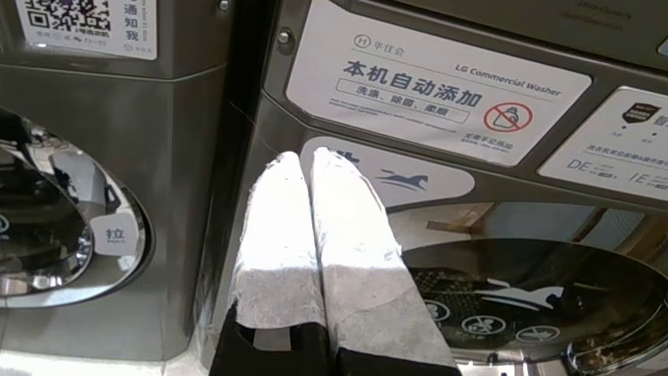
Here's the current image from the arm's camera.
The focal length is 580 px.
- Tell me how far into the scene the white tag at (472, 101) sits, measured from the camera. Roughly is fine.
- approx. 41cm
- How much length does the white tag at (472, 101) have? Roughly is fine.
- approx. 19cm
